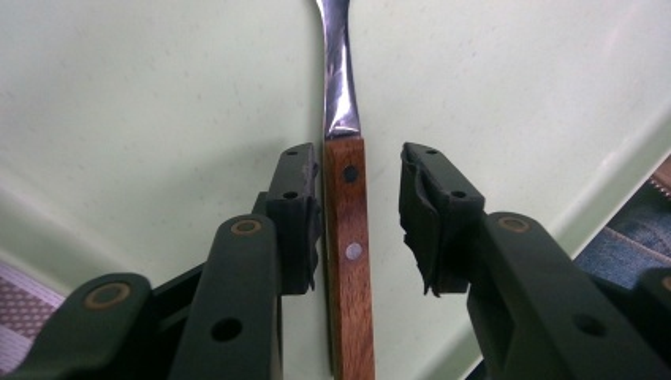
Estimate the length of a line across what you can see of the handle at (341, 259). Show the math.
Real span: about 1.2 cm
Edges: (327, 260), (367, 258)
Apparent span = sqrt((367 - 327)^2 + (260 - 258)^2) = 40 px
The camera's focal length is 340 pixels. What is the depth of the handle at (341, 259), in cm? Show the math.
Depth = focal length * real span / apparent span = 340 * 1.2 / 40 = 10.2 cm
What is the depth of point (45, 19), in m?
0.08
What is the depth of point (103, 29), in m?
0.09
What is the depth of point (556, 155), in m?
0.15
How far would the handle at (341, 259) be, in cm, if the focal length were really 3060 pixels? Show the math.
Depth = focal length * real span / apparent span = 3060 * 1.2 / 40 = 91.8 cm
